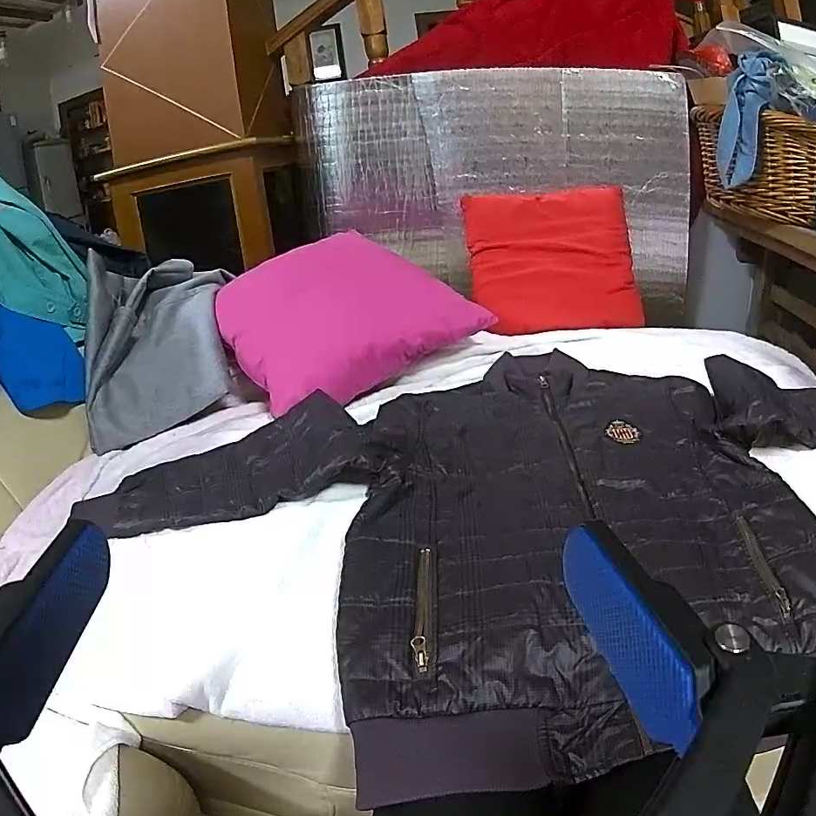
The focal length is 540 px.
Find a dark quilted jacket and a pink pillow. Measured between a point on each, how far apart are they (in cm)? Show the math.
Dark quilted jacket: at (471, 670), depth ≈ 35.3 cm
Pink pillow: at (335, 316), depth ≈ 85.2 cm
Difference in the image plane ≈ 33.1 cm
Depth difference = 85.2 − 35.3 = 49.9 cm
Distance = √(difference in the image plane² + depth difference²) = √(33.1² + 49.9²) = 59.9 cm
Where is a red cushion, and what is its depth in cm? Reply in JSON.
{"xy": [548, 261], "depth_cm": 112.7}
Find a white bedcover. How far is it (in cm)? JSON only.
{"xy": [214, 615], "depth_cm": 47.6}
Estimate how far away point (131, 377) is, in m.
0.871
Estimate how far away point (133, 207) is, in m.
1.255
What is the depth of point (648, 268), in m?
1.186
